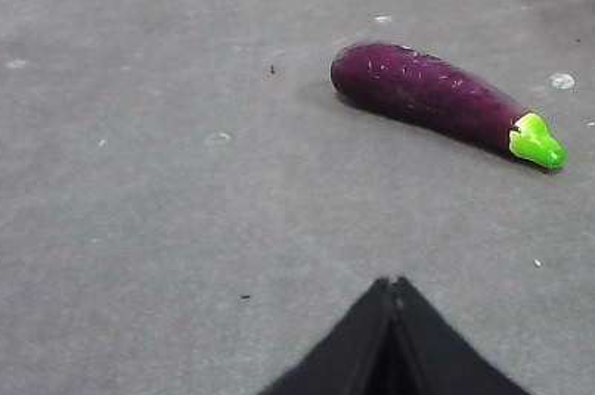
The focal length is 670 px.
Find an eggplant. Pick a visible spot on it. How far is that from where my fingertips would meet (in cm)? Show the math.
Where the fingertips would meet: at (395, 325), depth ≈ 12.3 cm
Eggplant: at (394, 81), depth ≈ 40.7 cm
Forward = object depth − fingertip depth = 40.7 − 12.3 = 28.4 cm
Right of the fingertips ≈ 0.2 cm
Down from the fingertips ≈ -8.0 cm
Distance = √(forward² + right² + down²) = √(28.4² + 0.2² + (-8.0)²) = 29.5 cm
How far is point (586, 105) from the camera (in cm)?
42.3
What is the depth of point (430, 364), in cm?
9.3
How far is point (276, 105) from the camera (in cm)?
45.4
